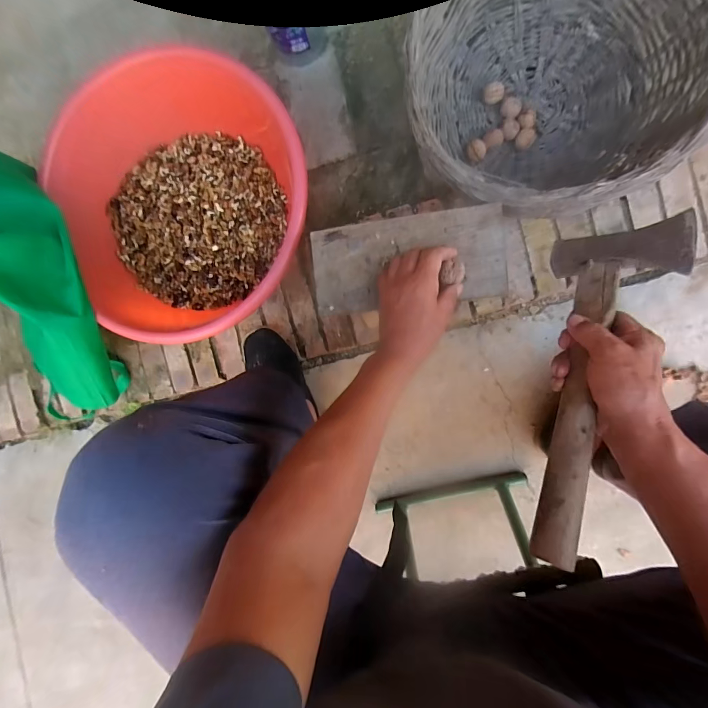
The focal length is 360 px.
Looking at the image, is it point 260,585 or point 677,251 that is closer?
point 260,585

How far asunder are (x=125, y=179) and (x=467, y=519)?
0.985 meters

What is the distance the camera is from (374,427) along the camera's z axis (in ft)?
1.139

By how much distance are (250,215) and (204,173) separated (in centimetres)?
11.7

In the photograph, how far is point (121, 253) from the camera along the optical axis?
69.7 centimetres

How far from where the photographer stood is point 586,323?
0.366 metres

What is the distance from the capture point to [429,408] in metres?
0.739

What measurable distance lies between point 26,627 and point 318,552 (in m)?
1.083

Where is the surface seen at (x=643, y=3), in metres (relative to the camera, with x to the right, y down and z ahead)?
(0.440, -0.533, 0.546)

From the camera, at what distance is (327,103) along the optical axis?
2.247 feet

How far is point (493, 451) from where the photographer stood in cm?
72.1

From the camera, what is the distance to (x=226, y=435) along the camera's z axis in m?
0.332

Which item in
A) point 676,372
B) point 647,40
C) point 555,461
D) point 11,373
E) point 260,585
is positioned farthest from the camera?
point 11,373

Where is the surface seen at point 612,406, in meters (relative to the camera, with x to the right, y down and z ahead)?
(0.232, 0.047, 0.322)

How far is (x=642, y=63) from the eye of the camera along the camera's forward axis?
22.42 inches

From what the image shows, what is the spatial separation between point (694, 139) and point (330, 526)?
596 millimetres

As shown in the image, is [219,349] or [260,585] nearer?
[260,585]

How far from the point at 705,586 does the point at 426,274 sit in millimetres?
353

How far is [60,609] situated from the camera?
2.781 feet

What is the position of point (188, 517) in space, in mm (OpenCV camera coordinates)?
(-123, 121, 266)

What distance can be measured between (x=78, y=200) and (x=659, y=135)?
919 millimetres

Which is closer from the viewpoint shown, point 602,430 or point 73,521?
point 73,521

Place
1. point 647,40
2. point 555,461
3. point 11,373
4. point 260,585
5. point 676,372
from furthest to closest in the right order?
point 11,373
point 676,372
point 647,40
point 555,461
point 260,585
